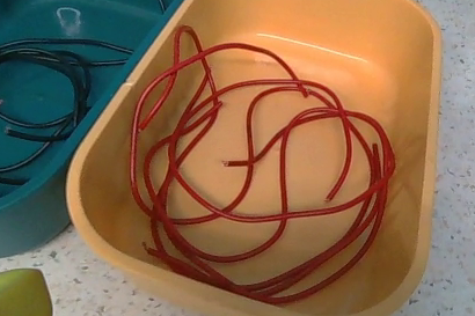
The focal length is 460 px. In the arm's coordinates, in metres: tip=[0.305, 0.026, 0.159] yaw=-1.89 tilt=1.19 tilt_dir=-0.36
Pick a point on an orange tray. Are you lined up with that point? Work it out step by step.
Orange tray: at (410, 73)
Where the gripper would land, going straight down: below the picture
Error right in the picture ~ 0.107 m
Error up in the picture ~ 0.196 m
Picture right, in the arm's axes = (cos(yaw), sin(yaw)) = (cos(-1.89), sin(-1.89)) = (-0.314, -0.949)
Picture up, in the arm's axes = (-sin(yaw), cos(yaw)) = (0.949, -0.314)
Move = error right * picture right + error up * picture up = 0.107 * (-0.314, -0.949) + 0.196 * (0.949, -0.314) = (0.152, -0.163) m
Target = tip + move = (0.305, 0.026) + (0.152, -0.163) = (0.457, -0.137) m
Length of the move = sqrt(0.152**2 + (-0.163)**2) = 0.223 m
Lined up (within 0.02 m)? 0.223 >= 0.02, so no
